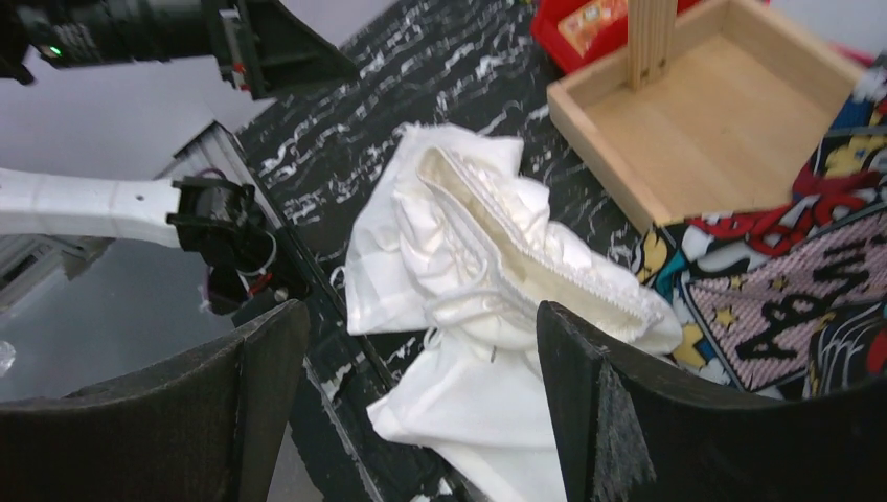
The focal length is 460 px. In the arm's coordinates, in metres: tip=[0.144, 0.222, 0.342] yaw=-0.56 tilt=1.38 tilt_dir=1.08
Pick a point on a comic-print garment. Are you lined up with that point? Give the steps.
Comic-print garment: at (768, 277)
Going straight down, the gripper lands at: (547, 430)
Gap right in the image ≈ 0.190 m
Gap up in the image ≈ 0.091 m
Image right, in the arm's axes = (cos(yaw), sin(yaw)) = (cos(-0.56), sin(-0.56)) = (0.847, -0.531)
Image up, in the arm's axes = (-sin(yaw), cos(yaw)) = (0.531, 0.847)
Move = gap right × image right + gap up × image up = 0.190 × (0.847, -0.531) + 0.091 × (0.531, 0.847) = (0.209, -0.024) m
Goal = tip + move = (0.144, 0.222) + (0.209, -0.024) = (0.353, 0.198) m
Distance to move = √(0.209² + (-0.024)²) = 0.210 m
Lined up (within 0.02 m)? 0.210 ≥ 0.02, so no
